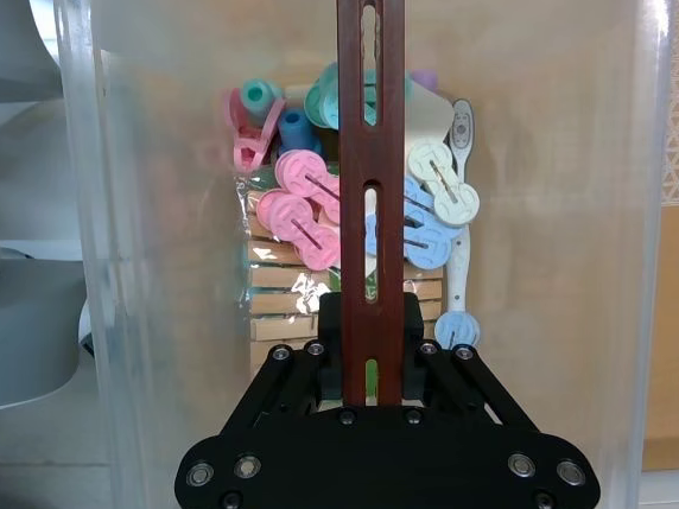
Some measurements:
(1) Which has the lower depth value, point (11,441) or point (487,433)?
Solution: point (487,433)
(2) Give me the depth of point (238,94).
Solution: 10.0 inches
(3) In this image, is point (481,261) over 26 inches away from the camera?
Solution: no
